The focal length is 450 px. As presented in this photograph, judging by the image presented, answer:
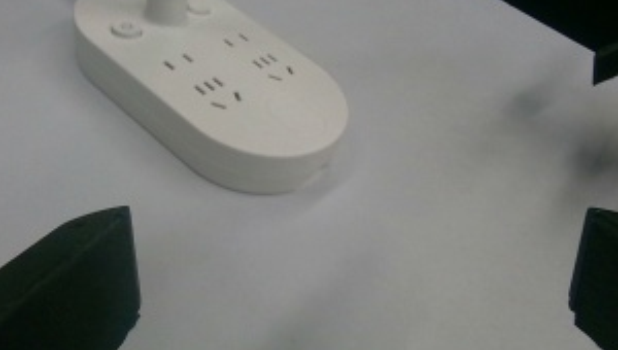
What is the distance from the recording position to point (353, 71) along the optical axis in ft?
1.126

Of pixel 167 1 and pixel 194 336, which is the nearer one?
pixel 194 336

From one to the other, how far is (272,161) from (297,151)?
0.014 metres

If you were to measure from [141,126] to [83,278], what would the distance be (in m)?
0.191

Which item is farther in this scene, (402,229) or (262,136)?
(402,229)

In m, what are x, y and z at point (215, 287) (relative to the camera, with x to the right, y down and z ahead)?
(-0.041, 0.050, 0.197)

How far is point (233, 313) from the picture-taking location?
0.626 feet

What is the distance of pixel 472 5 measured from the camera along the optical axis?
1.619 feet

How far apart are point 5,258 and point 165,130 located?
9.2 centimetres

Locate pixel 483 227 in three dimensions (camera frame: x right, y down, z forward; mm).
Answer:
(105, 32, 268)

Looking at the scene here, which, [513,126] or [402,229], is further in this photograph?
[513,126]

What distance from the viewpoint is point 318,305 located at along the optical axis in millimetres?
204

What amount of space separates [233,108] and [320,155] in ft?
0.166

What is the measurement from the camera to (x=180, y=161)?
0.238 m

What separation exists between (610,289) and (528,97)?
1.165 ft

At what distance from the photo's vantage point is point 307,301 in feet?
0.670

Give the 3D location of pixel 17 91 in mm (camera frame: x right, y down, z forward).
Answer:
(-156, -45, 241)

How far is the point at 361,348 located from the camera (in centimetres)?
19.5

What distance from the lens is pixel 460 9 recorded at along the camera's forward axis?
0.479m

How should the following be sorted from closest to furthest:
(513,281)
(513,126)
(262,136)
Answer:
1. (262,136)
2. (513,281)
3. (513,126)

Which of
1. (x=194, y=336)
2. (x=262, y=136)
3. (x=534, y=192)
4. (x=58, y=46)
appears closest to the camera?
(x=194, y=336)

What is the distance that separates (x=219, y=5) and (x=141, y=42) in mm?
68

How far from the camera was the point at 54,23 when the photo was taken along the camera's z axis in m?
0.286
